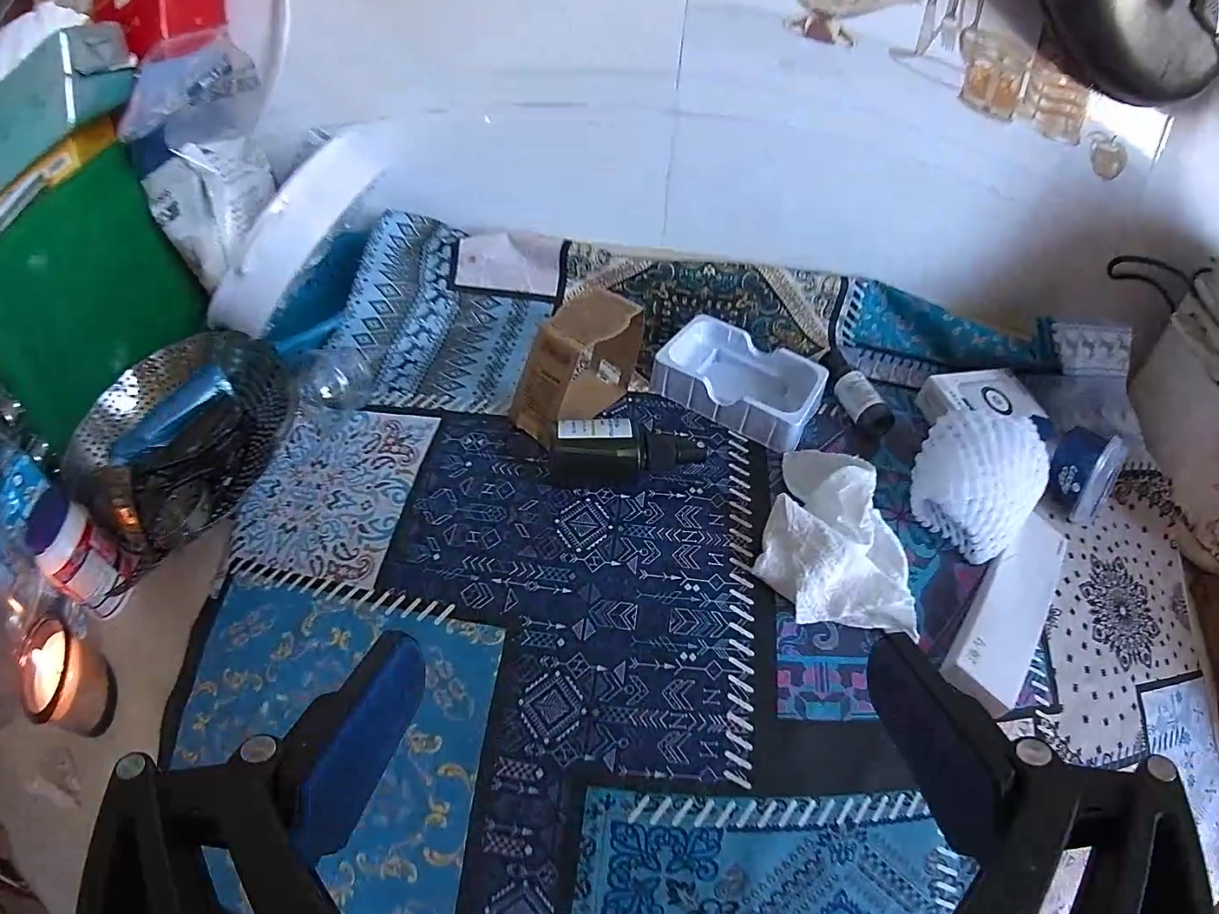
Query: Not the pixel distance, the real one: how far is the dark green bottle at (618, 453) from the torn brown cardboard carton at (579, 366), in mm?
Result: About 64mm
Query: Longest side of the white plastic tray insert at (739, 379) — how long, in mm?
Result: About 118mm
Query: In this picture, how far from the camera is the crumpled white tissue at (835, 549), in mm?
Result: About 267mm
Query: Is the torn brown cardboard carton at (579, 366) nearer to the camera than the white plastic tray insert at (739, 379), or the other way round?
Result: The torn brown cardboard carton
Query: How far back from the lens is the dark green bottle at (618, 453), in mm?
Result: About 302mm
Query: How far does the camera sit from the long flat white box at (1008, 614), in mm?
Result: About 253mm
